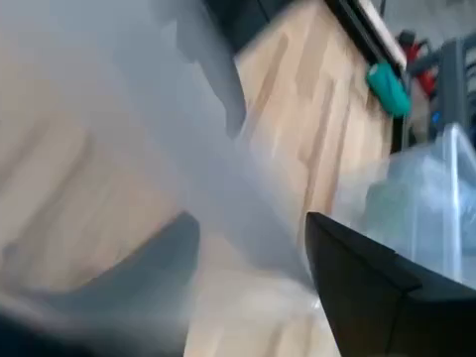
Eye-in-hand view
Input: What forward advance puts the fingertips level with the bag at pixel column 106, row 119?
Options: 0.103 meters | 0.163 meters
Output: 0.163 meters
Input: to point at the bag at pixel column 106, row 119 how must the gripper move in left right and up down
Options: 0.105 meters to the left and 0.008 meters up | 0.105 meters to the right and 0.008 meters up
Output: 0.105 meters to the left and 0.008 meters up
